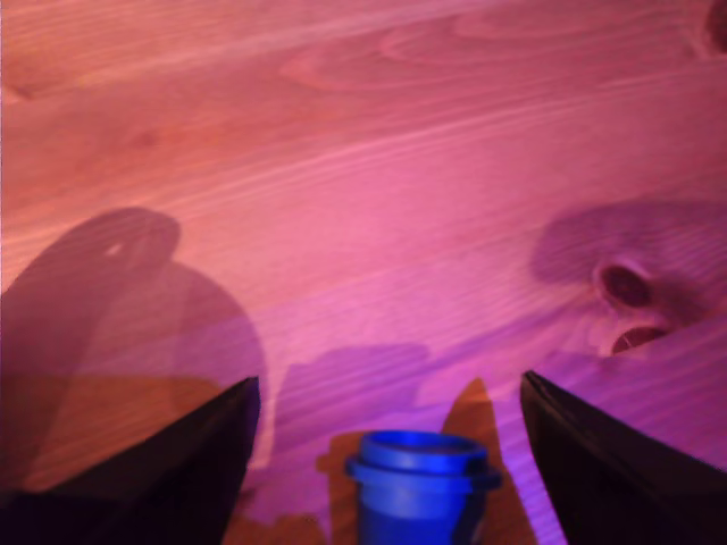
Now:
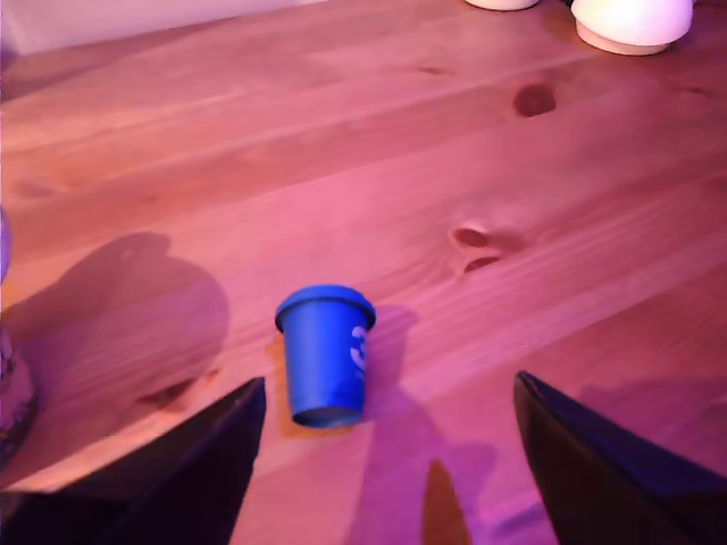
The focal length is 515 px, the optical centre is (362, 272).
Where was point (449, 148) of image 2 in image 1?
[607, 98]
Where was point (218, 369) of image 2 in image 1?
[253, 491]
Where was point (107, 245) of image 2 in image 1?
[82, 228]
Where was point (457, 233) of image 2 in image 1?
[607, 275]
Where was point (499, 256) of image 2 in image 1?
[664, 327]
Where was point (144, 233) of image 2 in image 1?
[139, 210]
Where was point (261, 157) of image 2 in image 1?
[320, 75]
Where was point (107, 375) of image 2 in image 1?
hidden
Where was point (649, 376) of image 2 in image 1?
out of view
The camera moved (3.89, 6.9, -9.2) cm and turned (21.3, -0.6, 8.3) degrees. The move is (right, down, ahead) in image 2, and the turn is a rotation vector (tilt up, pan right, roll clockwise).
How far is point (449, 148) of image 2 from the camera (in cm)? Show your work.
Same point in image 1: (607, 98)
Lens distortion: small
Corrected for the turn = (607, 98) rotated by (-21.3, 0.6, -8.3) degrees = (585, 263)
Parallax in x = 585 - 449 = 136 px
Pixels from centre = 585 - 362 = 223 px
Depth = (focal length * move right - pixels from centre * move ahead) / parallax = (515 * 3.89 - 223 * (-9.2)) / 136 = (2003.35 - (-2051.6)) / 136 = 4054.95 / 136 = 29.8 cm
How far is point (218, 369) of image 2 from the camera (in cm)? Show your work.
Same point in image 1: (253, 491)
Lens distortion: small
Corrected for the turn = (253, 491) rotated by (-21.3, 0.6, -8.3) degrees = (286, 793)
Parallax in y = 793 - 369 = 424 px
Pixels from centre = 793 - 272 = 521 px
Depth = (focal length * move down - pixels from centre * move ahead) / parallax = (515 * 6.9 - 521 * (-9.2)) / 424 = (3553.5 - (-4793.2)) / 424 = 8346.7 / 424 = 19.7 cm
